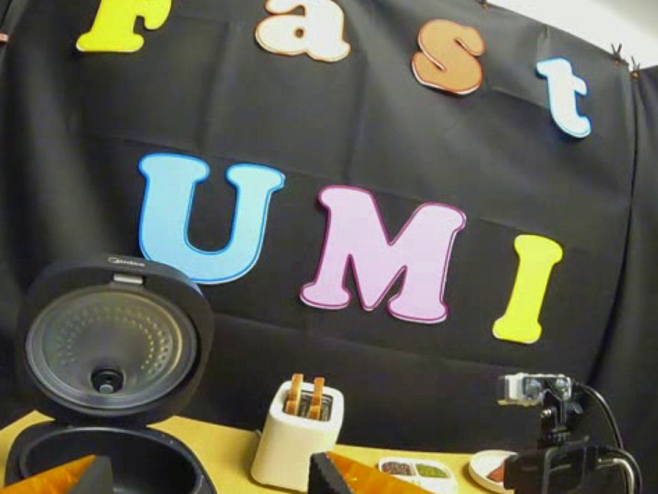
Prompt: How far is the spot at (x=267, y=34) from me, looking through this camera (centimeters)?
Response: Looks like 104.8 cm.

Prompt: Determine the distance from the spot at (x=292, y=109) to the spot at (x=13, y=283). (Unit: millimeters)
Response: About 857 mm, straight-line.

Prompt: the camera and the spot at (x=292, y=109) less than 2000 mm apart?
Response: Yes.

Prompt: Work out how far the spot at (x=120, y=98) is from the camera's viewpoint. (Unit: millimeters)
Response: Approximately 993 mm.

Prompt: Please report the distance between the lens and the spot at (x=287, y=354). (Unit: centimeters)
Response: Maybe 101.4 cm.

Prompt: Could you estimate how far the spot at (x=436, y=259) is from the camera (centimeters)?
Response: That's 104.9 cm.

